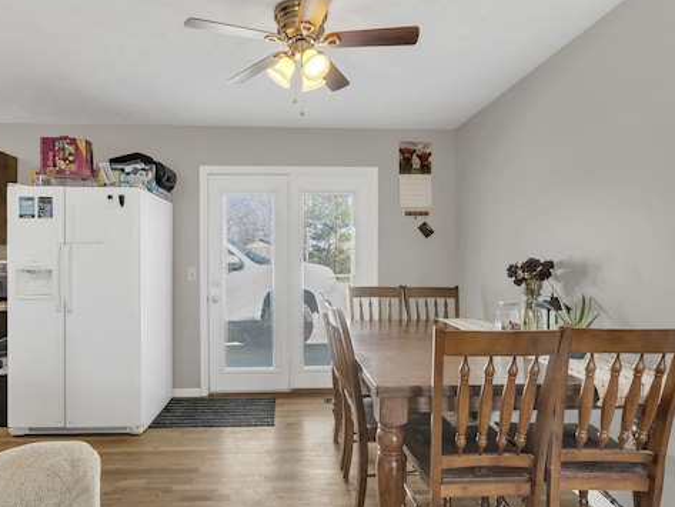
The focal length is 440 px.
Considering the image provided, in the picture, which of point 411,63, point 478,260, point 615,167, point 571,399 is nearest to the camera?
point 571,399

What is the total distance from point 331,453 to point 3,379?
8.05 feet

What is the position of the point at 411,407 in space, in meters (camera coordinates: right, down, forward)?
(0.27, 0.56, 1.59)

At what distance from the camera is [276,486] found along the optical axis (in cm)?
235

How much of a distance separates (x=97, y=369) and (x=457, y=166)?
3378 millimetres

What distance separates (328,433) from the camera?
121 inches

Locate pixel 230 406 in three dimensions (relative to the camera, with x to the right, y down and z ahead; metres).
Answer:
(-0.89, 1.26, 3.59)

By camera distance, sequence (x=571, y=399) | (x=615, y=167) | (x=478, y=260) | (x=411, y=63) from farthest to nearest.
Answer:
(x=478, y=260) → (x=411, y=63) → (x=615, y=167) → (x=571, y=399)

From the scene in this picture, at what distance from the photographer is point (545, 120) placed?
8.99 feet

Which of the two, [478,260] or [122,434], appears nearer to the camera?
[122,434]

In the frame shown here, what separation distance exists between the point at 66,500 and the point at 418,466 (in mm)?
1317

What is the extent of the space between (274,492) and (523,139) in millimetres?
2630

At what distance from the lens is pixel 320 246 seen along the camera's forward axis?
4.02 m

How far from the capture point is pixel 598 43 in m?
2.29

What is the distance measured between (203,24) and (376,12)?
85 centimetres

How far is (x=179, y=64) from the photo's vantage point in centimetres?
269

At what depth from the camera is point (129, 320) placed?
9.93ft

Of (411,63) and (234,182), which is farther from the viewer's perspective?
(234,182)

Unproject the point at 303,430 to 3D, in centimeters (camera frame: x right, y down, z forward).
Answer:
(-25, 127, 312)

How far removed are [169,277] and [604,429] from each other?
3232mm

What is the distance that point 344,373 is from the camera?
2089mm

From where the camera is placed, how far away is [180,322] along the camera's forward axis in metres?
3.86

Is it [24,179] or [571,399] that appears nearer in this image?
[571,399]
